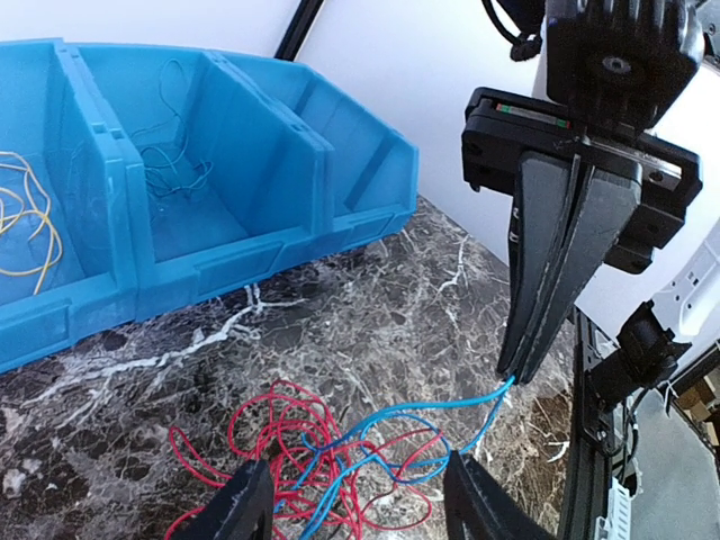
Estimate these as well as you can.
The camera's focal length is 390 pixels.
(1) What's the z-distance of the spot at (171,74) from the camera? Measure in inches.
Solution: 12.6 inches.
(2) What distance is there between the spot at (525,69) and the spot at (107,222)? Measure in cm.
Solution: 61.0 centimetres.
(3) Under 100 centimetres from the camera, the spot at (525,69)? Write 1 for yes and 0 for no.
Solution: 1
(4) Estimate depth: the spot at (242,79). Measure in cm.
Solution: 31.1 centimetres.
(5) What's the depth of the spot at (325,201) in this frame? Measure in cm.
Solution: 29.3 centimetres.
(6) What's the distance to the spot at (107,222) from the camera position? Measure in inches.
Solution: 6.5 inches.
